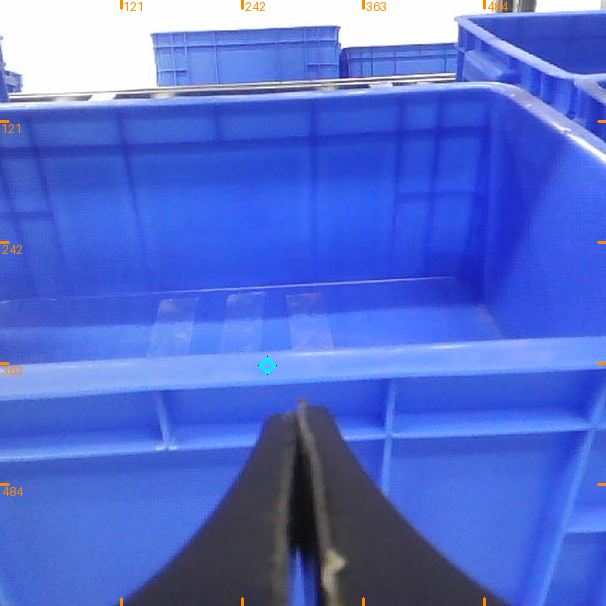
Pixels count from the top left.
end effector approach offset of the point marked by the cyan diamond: 6.0 cm
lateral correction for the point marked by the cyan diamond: left by 0.9 cm
